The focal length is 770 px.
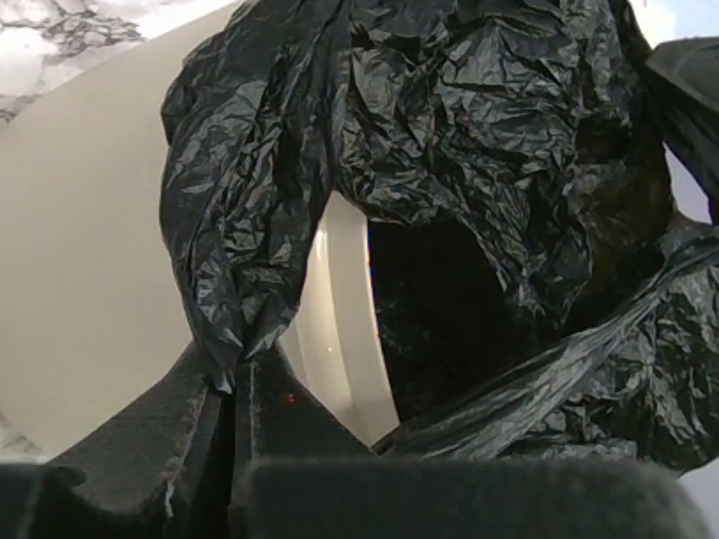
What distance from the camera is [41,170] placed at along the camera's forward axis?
0.290m

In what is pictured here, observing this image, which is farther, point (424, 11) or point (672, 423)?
point (672, 423)

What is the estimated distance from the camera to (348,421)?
18.5cm

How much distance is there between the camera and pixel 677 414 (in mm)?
217

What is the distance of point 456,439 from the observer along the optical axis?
0.169 m

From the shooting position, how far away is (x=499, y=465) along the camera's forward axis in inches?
1.38

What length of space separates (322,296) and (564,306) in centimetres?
7.2

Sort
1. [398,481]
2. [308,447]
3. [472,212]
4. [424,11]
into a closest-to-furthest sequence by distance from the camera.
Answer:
[398,481], [308,447], [424,11], [472,212]

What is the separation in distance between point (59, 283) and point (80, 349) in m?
0.025

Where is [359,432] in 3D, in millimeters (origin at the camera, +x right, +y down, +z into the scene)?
(-1, 39, 185)

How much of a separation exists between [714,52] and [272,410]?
292mm

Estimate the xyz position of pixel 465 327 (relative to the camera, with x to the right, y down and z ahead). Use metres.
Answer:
(0.028, 0.015, 0.209)

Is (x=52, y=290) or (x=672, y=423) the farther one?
(x=52, y=290)

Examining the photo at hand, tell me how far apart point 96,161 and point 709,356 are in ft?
0.679

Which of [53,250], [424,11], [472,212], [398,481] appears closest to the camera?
[398,481]

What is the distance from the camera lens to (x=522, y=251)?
8.24 inches

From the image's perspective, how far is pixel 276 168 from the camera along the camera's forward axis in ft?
0.418

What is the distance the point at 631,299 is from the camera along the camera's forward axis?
21.5 cm

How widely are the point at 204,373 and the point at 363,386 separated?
8.0 centimetres

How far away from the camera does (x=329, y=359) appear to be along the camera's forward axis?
0.181m

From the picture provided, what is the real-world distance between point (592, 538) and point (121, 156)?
251 mm

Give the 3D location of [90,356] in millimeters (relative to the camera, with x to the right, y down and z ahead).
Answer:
(-98, 32, 272)

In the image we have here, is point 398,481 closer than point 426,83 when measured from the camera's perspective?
Yes
